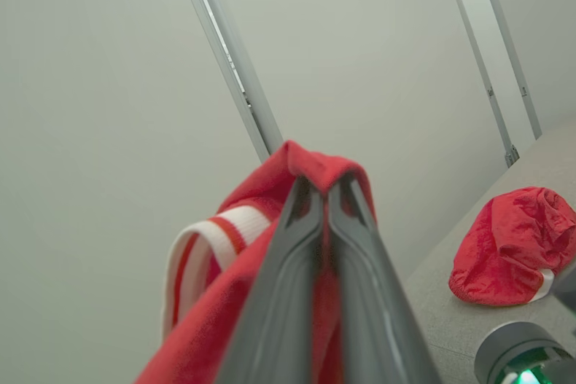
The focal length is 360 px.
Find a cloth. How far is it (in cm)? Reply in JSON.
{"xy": [527, 235], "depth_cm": 46.2}
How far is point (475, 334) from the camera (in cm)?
46.6
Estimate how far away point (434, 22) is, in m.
1.29
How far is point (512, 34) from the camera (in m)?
1.29
